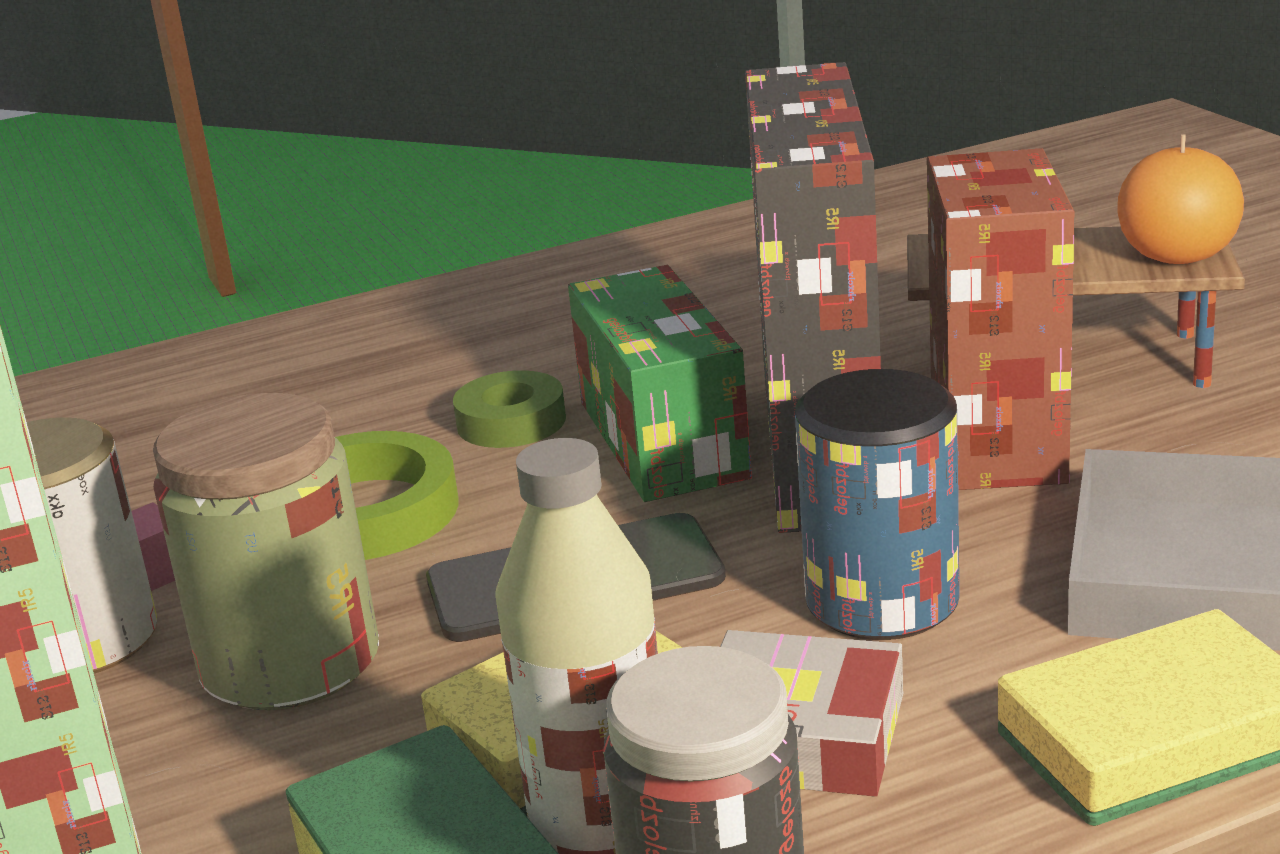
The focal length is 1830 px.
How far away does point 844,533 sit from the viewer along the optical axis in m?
0.835

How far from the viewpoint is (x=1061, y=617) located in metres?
0.864

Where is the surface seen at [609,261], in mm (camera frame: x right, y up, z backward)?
(-22, 120, -1325)

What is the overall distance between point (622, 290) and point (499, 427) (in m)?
0.107

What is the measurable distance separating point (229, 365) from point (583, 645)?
61.8cm

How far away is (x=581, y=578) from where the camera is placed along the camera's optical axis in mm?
662

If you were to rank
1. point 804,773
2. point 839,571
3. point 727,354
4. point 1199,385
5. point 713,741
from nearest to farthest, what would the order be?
point 713,741, point 804,773, point 839,571, point 727,354, point 1199,385

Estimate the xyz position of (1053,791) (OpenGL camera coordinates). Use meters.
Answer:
(0.170, -0.150, -0.751)

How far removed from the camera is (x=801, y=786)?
2.509 ft

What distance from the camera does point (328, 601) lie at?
835 millimetres

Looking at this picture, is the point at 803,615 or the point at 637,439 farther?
the point at 637,439

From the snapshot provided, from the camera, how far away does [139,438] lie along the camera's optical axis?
3.704 ft

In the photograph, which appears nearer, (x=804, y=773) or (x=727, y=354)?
(x=804, y=773)

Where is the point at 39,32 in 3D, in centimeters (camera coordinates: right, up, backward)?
(-158.5, 104.1, -482.7)

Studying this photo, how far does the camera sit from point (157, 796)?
802 millimetres

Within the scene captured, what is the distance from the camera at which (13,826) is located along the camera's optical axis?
1.984 feet

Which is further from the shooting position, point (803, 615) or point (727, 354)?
point (727, 354)

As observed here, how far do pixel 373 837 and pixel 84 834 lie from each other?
12.8 centimetres

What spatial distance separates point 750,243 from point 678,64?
273.9 centimetres

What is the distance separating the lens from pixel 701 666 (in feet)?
2.123

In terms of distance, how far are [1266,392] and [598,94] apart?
318.6 cm

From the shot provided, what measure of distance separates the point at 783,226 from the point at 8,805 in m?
0.450

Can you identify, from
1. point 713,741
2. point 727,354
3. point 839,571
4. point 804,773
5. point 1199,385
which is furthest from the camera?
point 1199,385
